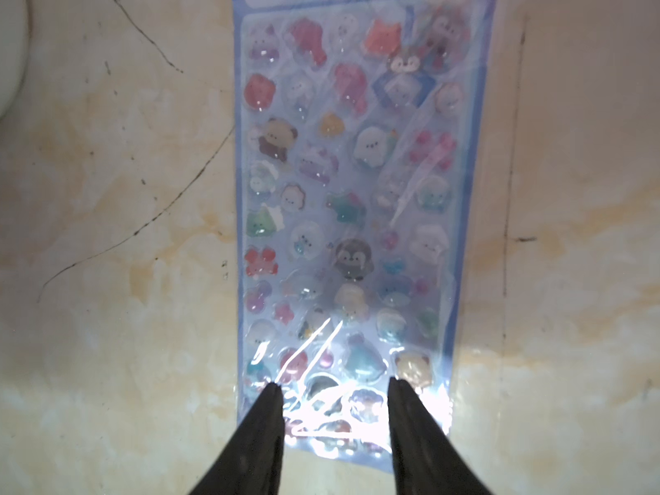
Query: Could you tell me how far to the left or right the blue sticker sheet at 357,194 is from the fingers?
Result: Right: 7 millimeters.
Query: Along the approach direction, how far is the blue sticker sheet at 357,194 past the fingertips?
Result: 44 millimeters.
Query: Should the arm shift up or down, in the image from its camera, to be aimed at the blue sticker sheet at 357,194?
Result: Up.
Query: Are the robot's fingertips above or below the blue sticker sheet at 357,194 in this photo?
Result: Below.
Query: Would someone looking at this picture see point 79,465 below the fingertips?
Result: Yes.
